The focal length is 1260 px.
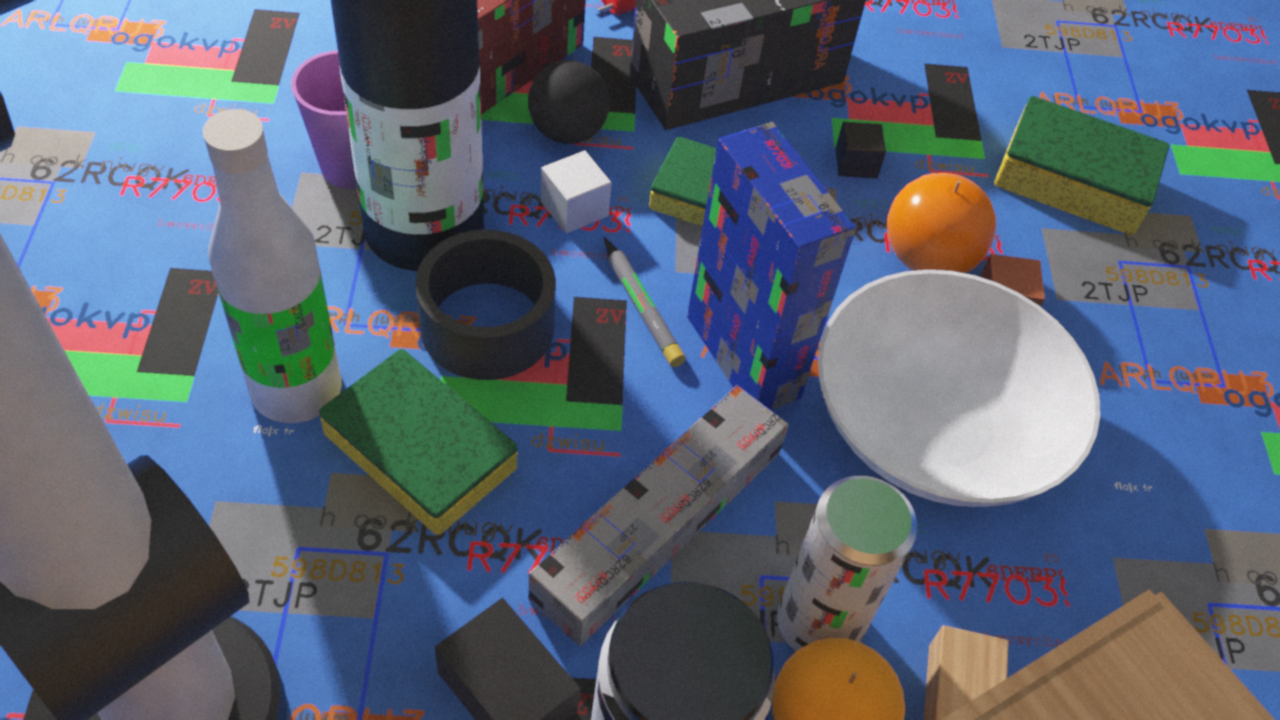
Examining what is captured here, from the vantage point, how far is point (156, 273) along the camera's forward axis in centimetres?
88.4

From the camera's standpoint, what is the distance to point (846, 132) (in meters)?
0.98

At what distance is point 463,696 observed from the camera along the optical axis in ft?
2.32

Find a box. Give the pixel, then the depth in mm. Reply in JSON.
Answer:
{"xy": [766, 265], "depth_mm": 756}

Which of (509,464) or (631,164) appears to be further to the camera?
(631,164)

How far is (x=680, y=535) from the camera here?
0.77 m

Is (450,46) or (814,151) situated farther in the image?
(814,151)

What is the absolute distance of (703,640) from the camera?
62.9 cm

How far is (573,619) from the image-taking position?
72.4 cm

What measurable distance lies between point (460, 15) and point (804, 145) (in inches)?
14.14

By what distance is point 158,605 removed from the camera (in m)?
0.54

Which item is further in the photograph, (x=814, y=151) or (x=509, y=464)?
(x=814, y=151)

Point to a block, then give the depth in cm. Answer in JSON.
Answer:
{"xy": [505, 670], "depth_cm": 69.3}

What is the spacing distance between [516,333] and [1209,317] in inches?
20.37

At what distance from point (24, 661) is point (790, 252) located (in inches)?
17.22

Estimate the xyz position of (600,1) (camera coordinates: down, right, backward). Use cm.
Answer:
(-31.2, -3.4, -109.8)

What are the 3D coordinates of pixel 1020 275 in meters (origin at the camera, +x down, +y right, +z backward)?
(-0.060, 0.271, -0.898)

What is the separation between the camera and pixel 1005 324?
0.88 m

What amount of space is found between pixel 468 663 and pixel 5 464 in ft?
0.99
